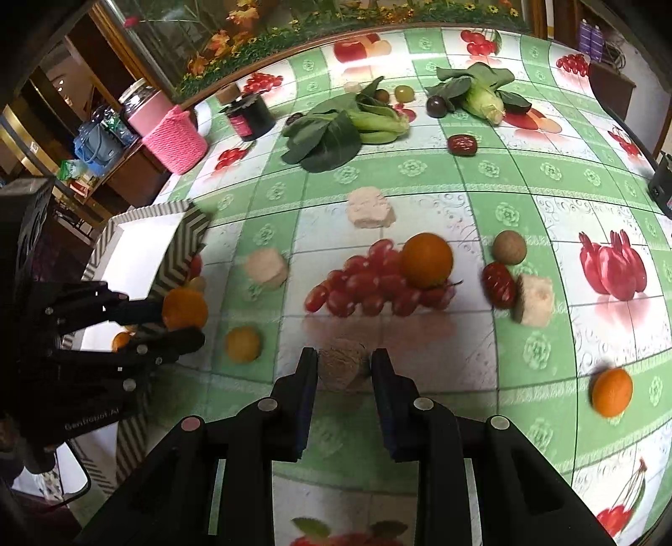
Comparing how far the brown round fruit @ (509, 247) and the pink holder @ (174, 140) are from the camera, the nearer is the brown round fruit.
As the crow flies, the black jar @ (251, 117) to the surface at (318, 233) is 22.4 cm.
The camera sees the black jar @ (251, 117) at a depth of 27.1 cm.
The z-distance from the camera to the surface at (485, 119) is 20.5 cm.
Measured point to point, the small yellow fruit @ (242, 345) and the brown round fruit @ (509, 247) are 17.3 cm apart.
